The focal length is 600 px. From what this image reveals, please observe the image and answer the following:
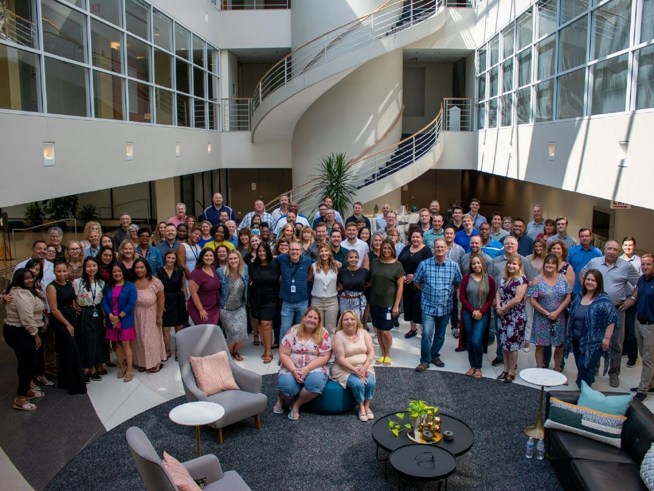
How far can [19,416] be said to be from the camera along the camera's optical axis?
6.47m

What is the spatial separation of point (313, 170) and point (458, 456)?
1217 centimetres

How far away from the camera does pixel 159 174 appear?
12136 millimetres

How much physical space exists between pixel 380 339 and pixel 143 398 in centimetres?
303

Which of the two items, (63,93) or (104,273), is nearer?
(104,273)

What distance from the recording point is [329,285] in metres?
7.79

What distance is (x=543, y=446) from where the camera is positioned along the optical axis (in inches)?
222

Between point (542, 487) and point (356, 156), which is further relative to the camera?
point (356, 156)

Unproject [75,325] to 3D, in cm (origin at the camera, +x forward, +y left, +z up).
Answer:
(713, 295, -94)

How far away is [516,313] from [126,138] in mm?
7119

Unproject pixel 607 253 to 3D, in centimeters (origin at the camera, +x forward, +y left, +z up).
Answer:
(726, -337, -9)

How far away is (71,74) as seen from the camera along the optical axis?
8.90 metres

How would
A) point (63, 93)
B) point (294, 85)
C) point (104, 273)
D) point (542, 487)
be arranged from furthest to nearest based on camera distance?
point (294, 85) > point (63, 93) > point (104, 273) > point (542, 487)

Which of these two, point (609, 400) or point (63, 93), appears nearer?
point (609, 400)

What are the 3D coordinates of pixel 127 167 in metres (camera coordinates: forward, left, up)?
(10.54, 3.47, 1.35)

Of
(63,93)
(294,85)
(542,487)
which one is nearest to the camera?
(542,487)

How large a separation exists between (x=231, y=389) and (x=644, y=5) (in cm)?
648

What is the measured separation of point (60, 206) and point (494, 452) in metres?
14.5

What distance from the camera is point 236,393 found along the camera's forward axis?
20.5 ft

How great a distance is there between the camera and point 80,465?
18.2 ft

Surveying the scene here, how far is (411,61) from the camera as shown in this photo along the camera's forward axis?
19386 millimetres

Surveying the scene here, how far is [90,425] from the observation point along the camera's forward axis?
630cm

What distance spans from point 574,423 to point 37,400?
566 cm
